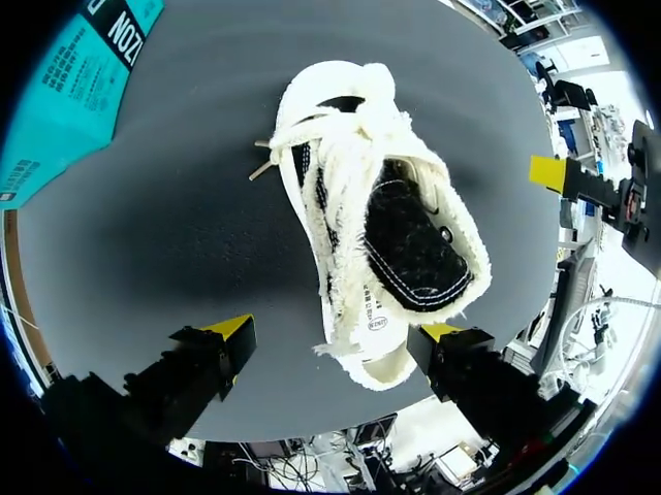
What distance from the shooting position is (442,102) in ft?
0.62

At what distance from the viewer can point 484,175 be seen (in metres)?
0.21

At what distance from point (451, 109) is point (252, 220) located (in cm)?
24.5

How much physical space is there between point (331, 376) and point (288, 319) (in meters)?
0.08

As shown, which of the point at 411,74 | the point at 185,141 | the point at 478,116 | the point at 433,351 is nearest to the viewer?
the point at 433,351

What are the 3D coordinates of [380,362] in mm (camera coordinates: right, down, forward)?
(42, 106, 169)

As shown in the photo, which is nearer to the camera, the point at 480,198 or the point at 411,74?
the point at 411,74

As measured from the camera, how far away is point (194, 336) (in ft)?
0.24

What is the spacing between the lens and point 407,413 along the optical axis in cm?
132.5

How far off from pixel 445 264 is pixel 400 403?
0.26 metres

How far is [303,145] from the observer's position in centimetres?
11.2

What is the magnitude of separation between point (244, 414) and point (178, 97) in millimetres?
324

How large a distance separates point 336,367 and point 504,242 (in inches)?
10.81

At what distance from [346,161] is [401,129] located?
0.109 ft

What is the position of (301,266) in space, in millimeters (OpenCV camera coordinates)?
(-25, 19, 170)

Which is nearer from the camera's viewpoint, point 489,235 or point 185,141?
point 185,141

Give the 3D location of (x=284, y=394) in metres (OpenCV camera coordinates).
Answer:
(-0.049, 0.156, 0.180)

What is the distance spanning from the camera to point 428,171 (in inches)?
3.89

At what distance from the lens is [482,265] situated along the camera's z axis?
0.09 meters

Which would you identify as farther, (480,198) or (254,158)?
(480,198)

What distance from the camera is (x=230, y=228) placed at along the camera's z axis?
15.3cm

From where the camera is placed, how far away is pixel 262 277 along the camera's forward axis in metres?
0.16

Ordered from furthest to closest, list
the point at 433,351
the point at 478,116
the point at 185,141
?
the point at 478,116 → the point at 185,141 → the point at 433,351
